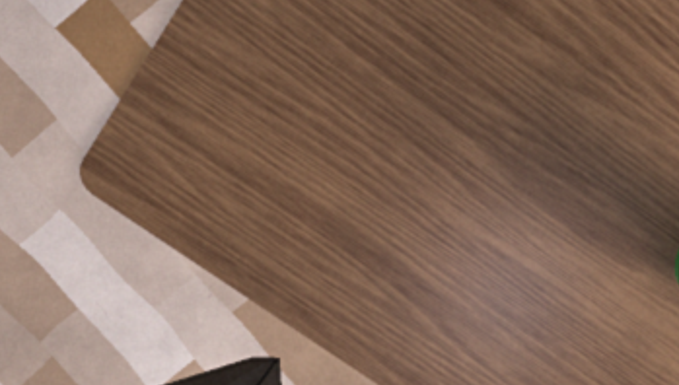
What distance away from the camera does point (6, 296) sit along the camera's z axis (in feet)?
1.786

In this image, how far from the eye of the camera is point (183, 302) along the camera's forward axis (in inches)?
20.46

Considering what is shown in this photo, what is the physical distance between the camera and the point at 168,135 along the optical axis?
499 mm

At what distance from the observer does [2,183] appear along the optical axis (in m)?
0.530

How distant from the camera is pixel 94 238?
524 millimetres

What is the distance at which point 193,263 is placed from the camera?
0.513m

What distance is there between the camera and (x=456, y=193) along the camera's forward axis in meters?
0.466

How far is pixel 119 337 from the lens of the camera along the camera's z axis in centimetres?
53.3

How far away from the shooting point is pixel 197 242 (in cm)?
50.8
